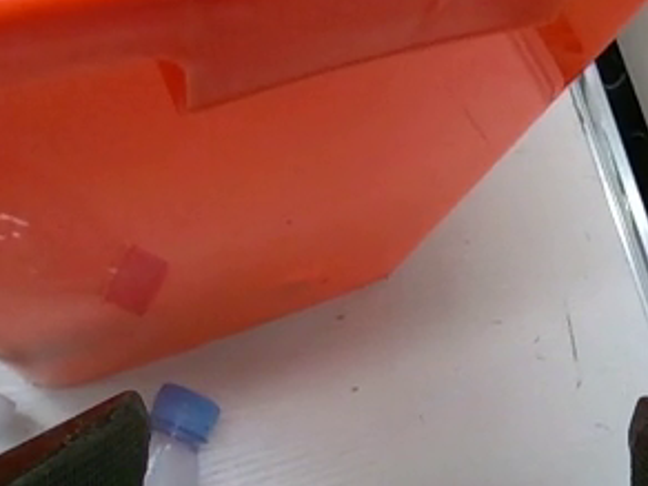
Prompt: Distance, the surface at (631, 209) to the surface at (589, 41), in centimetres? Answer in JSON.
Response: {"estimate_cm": 35.4}

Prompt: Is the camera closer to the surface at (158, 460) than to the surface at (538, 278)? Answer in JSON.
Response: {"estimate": true}

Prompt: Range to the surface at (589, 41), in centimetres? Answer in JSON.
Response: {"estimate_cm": 25.5}

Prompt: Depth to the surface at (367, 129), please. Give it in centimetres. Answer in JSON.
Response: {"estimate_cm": 25.3}

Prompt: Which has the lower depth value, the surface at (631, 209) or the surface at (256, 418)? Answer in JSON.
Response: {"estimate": "surface at (256, 418)"}

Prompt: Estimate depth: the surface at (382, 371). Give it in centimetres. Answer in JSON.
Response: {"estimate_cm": 49.5}

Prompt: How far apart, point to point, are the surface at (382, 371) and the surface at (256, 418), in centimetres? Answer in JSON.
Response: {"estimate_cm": 7.6}

